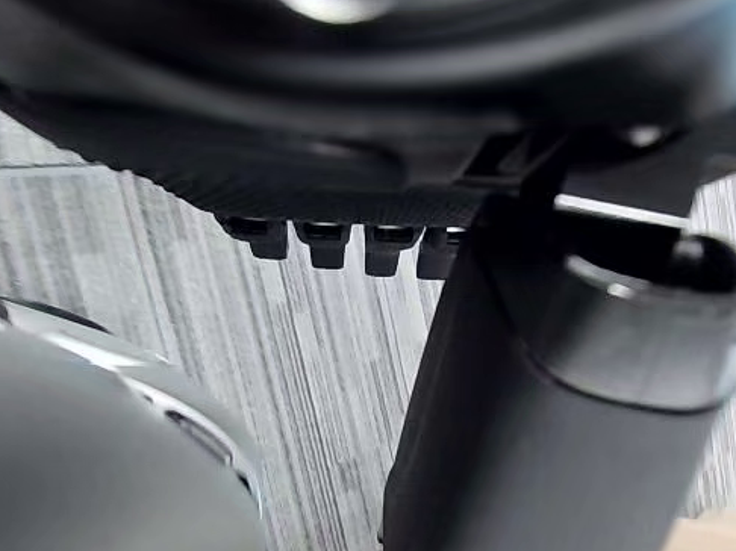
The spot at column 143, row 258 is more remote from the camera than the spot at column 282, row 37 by 51.4 cm.
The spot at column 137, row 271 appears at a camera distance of 55.5 cm.
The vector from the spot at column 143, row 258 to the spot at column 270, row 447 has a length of 30.4 cm.
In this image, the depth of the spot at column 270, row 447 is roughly 61.9 cm.
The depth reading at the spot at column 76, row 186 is 53.6 cm.
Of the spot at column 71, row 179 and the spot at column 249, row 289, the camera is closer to the spot at column 71, row 179.
